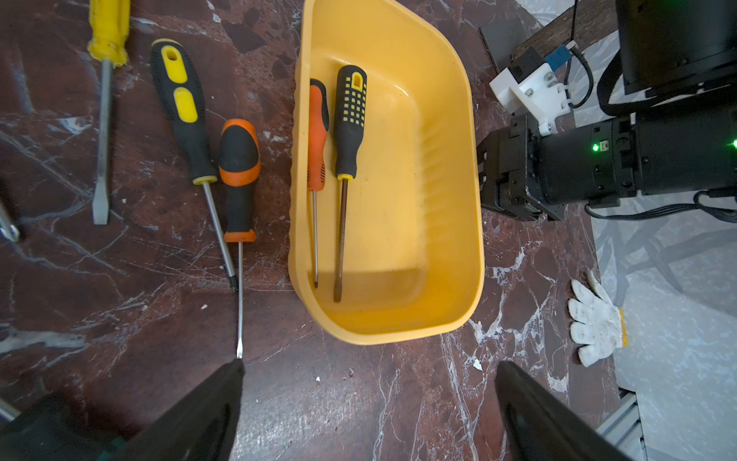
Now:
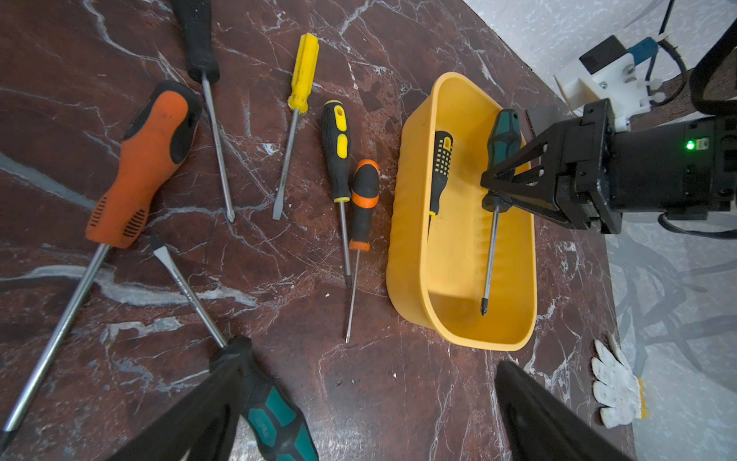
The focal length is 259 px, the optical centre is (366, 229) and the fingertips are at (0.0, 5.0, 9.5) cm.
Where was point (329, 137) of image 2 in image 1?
[161, 95]
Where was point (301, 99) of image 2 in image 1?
[106, 44]
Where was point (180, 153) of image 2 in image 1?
out of view
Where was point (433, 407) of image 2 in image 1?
[375, 400]
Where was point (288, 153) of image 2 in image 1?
[103, 128]
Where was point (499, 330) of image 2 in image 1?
[442, 305]
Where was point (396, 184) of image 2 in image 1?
[292, 147]
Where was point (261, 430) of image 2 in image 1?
out of view
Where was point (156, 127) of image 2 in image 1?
out of view
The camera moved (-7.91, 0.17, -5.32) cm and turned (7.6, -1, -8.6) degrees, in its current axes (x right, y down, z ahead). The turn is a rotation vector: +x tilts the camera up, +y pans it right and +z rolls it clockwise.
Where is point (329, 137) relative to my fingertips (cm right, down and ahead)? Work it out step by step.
Same point in image 1: (161, 95)
Lens distortion: small
Without the rotation = (161, 95) rotated by (-7.6, 1, 8.6) degrees = (199, 111)
Parallax in x = 199 - 329 = -130 px
Pixels from centre = 199 - 366 = -167 px
Depth = (focal length * move right - pixels from centre * move ahead) / parallax = (259 * (-7.91) - (-167) * (-5.32)) / (-130) = (-2048.69 - 888.44) / (-130) = -2937.13 / (-130) = 22.6 cm
Right of the camera ≈ -3.2 cm
Down from the camera ≈ -7.5 cm
From the fingertips = (right, down, depth) - fingertips = (-3.2, -7.5, 22.6) - (0.0, 5.0, 9.5) = (-3.2, -12.5, 13.1) cm
Between the fingers? no
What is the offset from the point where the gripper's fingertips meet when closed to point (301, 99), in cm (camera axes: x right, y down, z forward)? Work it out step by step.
Same point in image 1: (106, 44)
Lens distortion: small
Without the rotation = (106, 44) rotated by (-7.6, 1, 8.6) degrees = (161, 62)
Parallax in x = 161 - 301 = -140 px
Pixels from centre = 161 - 366 = -205 px
Depth = (focal length * move right - pixels from centre * move ahead) / parallax = (259 * (-7.91) - (-205) * (-5.32)) / (-140) = (-2048.69 - 1090.6) / (-140) = -3139.29 / (-140) = 22.4 cm
Right of the camera ≈ -5.6 cm
Down from the camera ≈ -10.5 cm
From the fingertips = (right, down, depth) - fingertips = (-5.6, -10.5, 22.4) - (0.0, 5.0, 9.5) = (-5.6, -15.5, 12.9) cm
Between the fingers? no
